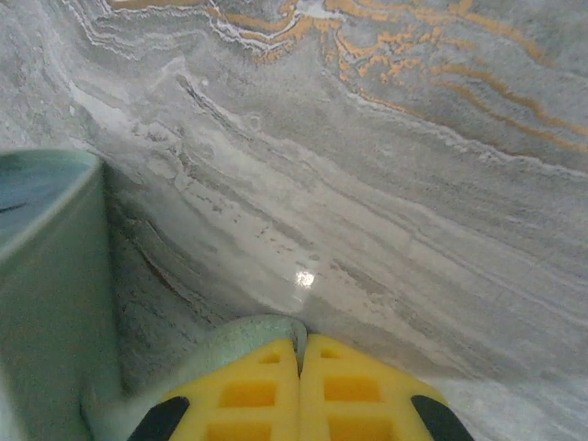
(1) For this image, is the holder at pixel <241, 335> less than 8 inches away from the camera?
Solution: yes
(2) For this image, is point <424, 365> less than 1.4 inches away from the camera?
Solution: no
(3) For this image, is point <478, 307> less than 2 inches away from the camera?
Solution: no
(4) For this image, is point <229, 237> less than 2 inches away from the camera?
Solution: no
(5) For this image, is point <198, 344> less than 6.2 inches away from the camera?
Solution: yes
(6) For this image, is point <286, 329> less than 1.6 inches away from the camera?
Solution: no
